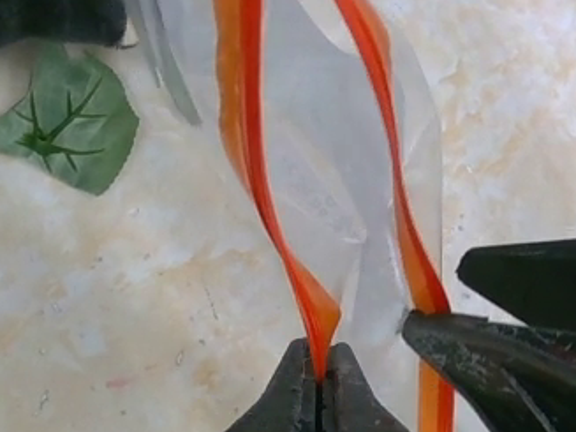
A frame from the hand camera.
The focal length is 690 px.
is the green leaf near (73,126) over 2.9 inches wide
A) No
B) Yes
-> A
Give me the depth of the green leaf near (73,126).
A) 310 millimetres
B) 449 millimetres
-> A
